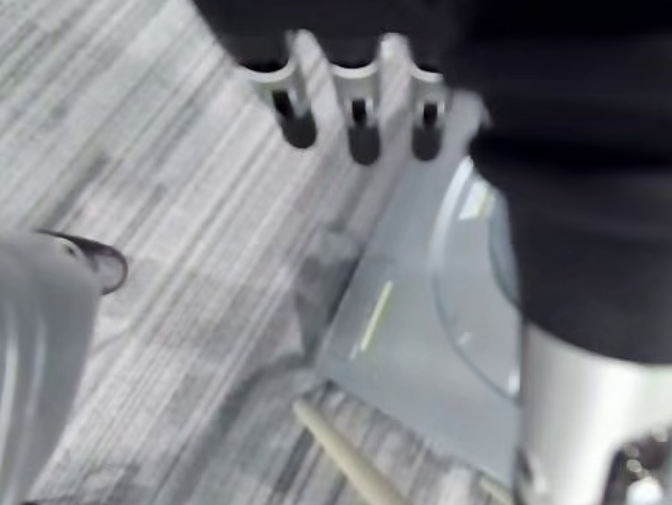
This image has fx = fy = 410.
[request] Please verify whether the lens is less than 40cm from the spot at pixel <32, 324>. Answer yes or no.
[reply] Yes
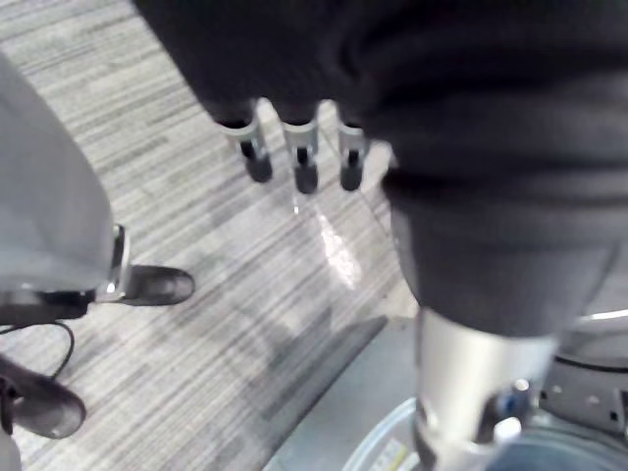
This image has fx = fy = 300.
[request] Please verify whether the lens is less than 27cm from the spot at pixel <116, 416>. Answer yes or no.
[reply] No
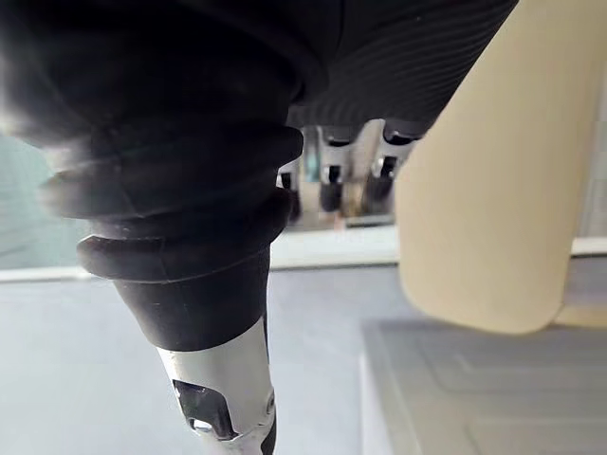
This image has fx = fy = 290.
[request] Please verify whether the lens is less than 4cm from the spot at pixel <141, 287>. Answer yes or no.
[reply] No
